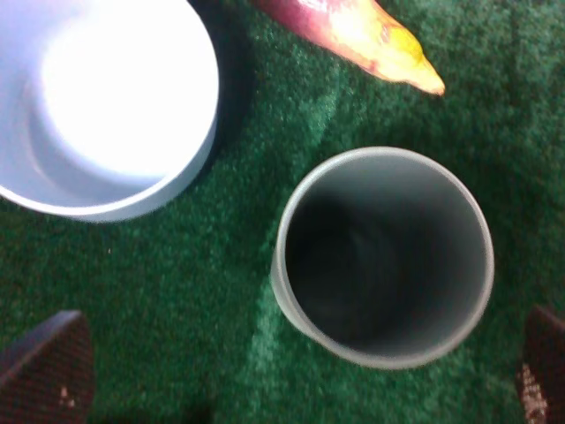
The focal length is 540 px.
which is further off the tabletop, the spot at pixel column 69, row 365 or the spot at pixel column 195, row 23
the spot at pixel column 69, row 365
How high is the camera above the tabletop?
27 cm
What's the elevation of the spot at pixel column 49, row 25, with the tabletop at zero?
2 cm
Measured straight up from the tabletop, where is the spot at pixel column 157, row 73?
0 cm
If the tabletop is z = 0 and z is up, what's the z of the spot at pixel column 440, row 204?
8 cm
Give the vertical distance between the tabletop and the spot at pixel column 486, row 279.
10 cm
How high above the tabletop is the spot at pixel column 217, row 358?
0 cm
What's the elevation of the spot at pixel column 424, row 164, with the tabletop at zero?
10 cm
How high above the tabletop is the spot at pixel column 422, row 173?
9 cm
